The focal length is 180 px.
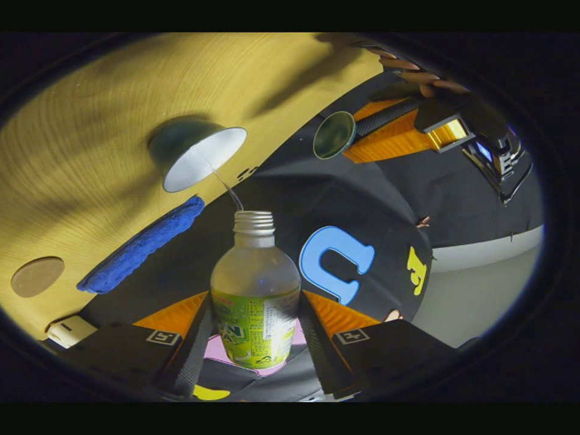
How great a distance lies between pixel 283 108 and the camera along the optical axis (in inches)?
11.80

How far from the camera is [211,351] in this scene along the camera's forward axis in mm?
278

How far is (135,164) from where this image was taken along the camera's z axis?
117 millimetres

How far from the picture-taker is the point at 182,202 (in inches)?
12.34

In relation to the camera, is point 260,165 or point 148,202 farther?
point 260,165

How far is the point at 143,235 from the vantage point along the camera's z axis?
0.248 m

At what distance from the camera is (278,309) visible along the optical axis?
0.335ft

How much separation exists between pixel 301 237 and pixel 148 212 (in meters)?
0.465

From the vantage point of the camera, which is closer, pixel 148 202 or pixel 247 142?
pixel 148 202

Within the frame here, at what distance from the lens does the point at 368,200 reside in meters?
0.661

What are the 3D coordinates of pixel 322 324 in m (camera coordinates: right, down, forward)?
(0.023, 0.068, 0.087)

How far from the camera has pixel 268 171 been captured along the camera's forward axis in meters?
0.682

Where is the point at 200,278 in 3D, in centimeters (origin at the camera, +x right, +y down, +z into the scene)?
(-21.6, 16.9, 38.7)

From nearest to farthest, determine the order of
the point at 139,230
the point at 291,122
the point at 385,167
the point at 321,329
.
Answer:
the point at 321,329 → the point at 139,230 → the point at 291,122 → the point at 385,167

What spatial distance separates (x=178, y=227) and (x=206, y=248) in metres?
0.133

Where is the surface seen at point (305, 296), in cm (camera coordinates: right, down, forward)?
(1.4, 6.7, 12.8)

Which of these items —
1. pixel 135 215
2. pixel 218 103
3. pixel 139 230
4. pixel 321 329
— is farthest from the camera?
pixel 139 230

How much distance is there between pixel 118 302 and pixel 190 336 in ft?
1.462

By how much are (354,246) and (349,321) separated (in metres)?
0.575

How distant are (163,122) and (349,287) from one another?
630 mm

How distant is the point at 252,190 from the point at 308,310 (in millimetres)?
586

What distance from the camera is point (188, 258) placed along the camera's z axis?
0.404m
